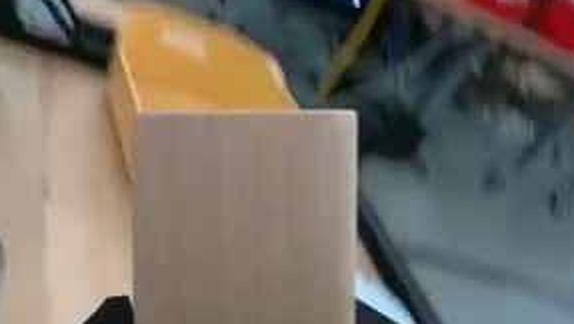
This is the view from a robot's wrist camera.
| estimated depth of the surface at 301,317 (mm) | 83 |
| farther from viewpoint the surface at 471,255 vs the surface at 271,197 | surface at 471,255 |
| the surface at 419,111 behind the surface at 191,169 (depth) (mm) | 3340 |
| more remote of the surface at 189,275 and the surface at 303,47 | surface at 303,47 |
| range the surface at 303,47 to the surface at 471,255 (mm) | 1366 |
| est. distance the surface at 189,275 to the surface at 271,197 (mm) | 14 |
